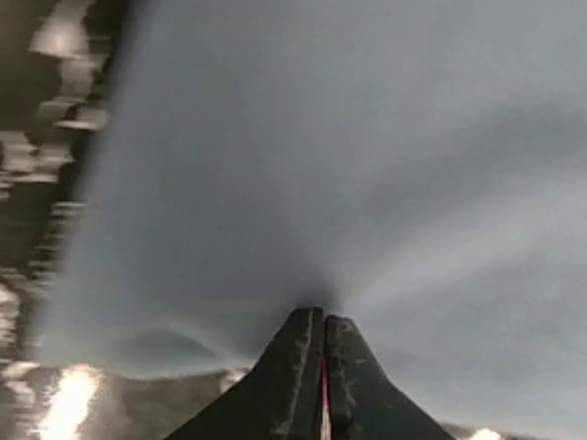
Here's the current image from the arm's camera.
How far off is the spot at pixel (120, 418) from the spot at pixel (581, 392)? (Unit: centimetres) I get 10.8 cm.
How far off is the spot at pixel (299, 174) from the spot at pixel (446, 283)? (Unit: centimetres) I get 4.1 cm.
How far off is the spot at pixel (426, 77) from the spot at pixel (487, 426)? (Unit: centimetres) I get 9.2 cm.
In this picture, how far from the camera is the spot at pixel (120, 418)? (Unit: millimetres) 169 mm, roughly.
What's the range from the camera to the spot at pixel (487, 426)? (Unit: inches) The spot at pixel (487, 426) sits about 7.3 in away.
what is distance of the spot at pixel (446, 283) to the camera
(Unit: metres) I'd estimate 0.160 m.
